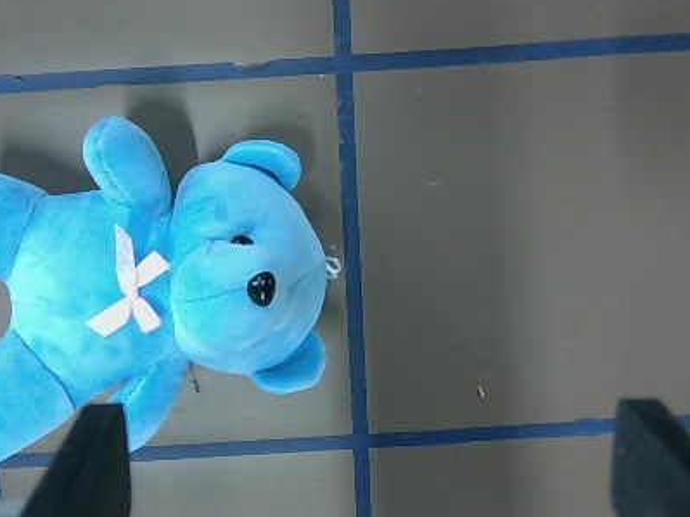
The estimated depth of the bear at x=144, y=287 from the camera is 16.6 inches.
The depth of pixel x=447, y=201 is 18.9 inches.
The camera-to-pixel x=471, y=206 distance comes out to 18.9 inches.
